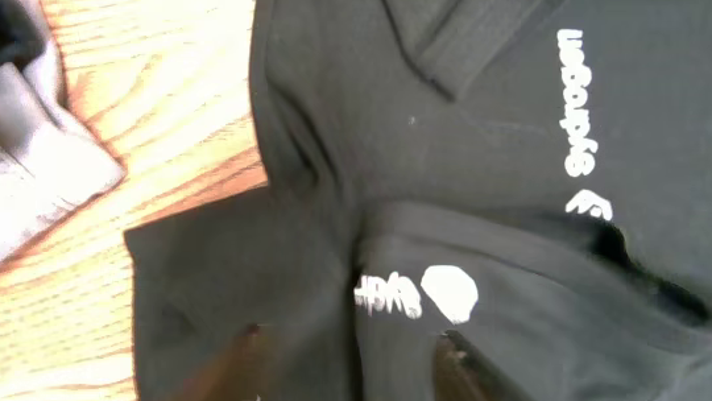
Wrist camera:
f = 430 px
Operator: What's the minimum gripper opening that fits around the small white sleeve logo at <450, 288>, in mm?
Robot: I'd put it at 18 mm.
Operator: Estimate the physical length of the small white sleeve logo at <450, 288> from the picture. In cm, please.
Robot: 2.6 cm.
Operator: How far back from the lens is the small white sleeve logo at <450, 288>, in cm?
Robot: Roughly 18.0 cm.
